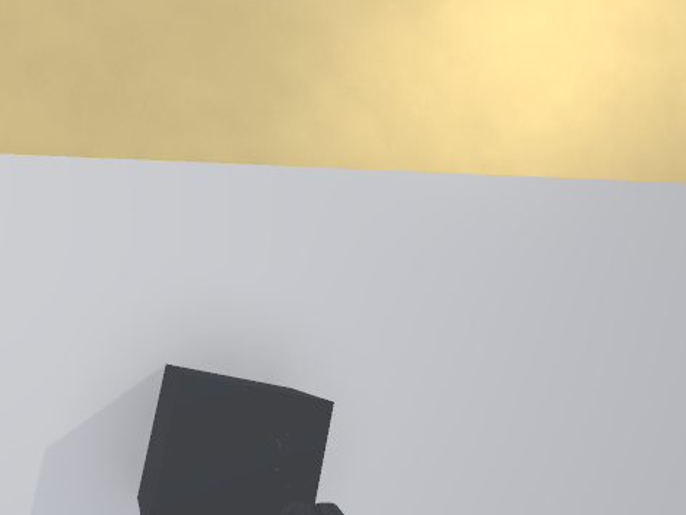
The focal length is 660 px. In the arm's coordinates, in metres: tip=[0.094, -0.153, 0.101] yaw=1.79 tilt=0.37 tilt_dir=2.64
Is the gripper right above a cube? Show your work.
Cube: pixel (228, 460)
Where the gripper would land: (270, 474)
Gap right in the picture ≈ -0.013 m
Gap up in the picture ≈ 0.005 m
Picture right, in the arm's axes = (cos(yaw), sin(yaw)) = (cos(1.79), sin(1.79)) = (-0.217, 0.976)
Picture up, in the arm's axes = (-sin(yaw), cos(yaw)) = (-0.976, -0.217)
Move = gap right × picture right + gap up × picture up = -0.013 × (-0.217, 0.976) + 0.005 × (-0.976, -0.217) = (-0.002, -0.014) m
New position = tip + move = (0.094, -0.153) + (-0.002, -0.014) = (0.092, -0.167) m
Length of the move = √((-0.002)² + (-0.014)²) = 0.014 m
Lined up (within 0.02 m)? 0.014 < 0.02, so yes
